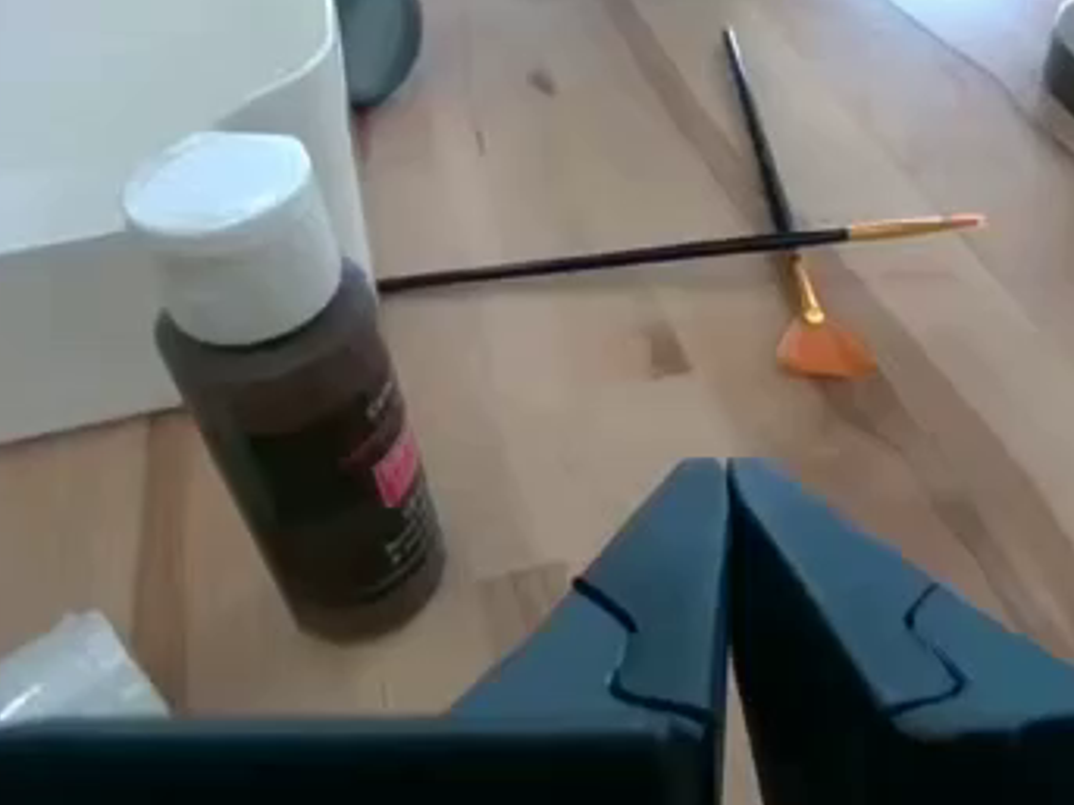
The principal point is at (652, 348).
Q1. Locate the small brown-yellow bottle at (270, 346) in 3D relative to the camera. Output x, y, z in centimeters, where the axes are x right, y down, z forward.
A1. (-5.6, 0.2, 15.3)

